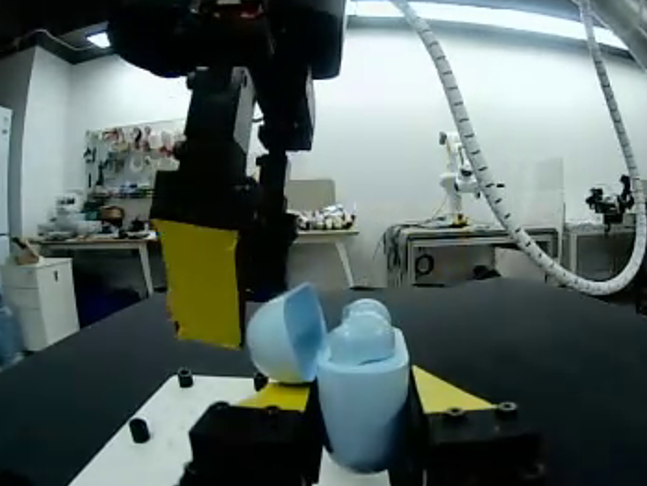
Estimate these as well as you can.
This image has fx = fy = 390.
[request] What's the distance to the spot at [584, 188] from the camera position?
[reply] 9.5 ft
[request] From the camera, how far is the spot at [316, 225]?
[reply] 9.2 ft
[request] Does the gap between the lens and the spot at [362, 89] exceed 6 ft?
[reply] Yes
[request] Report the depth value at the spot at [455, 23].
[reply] 9.7 ft
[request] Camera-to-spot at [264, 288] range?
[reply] 0.6 ft
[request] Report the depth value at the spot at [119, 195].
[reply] 10.3 ft
